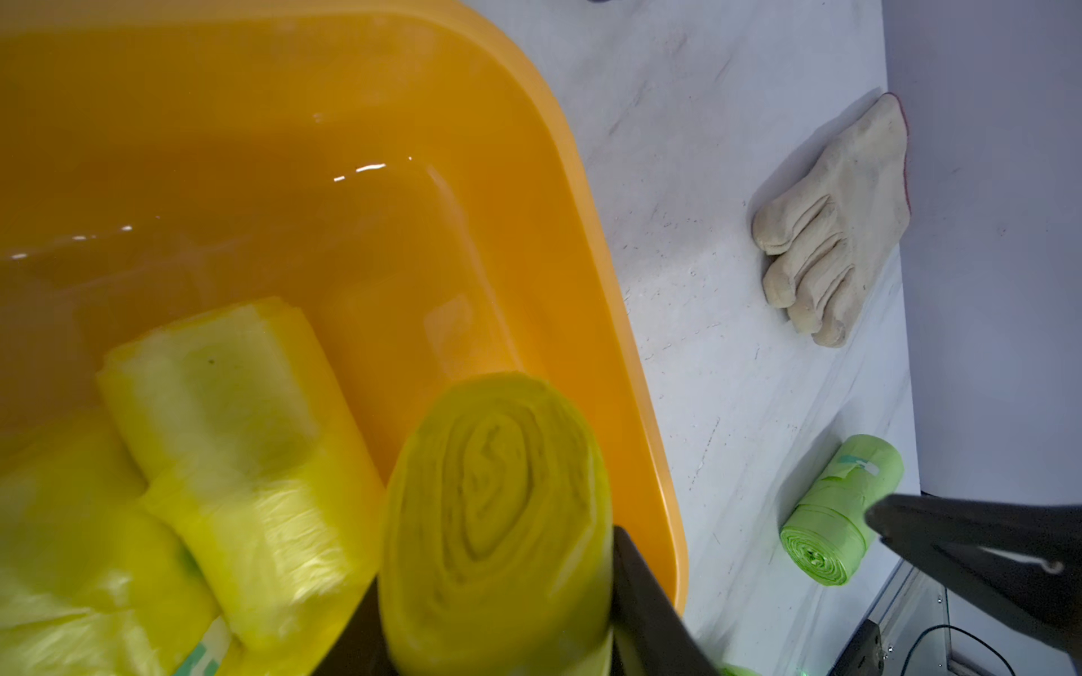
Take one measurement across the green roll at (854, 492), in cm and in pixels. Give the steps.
True size: about 13.4 cm
Edges: (804, 571), (887, 442)
Apparent size = sqrt((887 - 804)^2 + (571 - 442)^2) = 153 px
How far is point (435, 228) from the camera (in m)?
0.164
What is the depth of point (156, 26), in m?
0.075
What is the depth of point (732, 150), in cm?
26.4
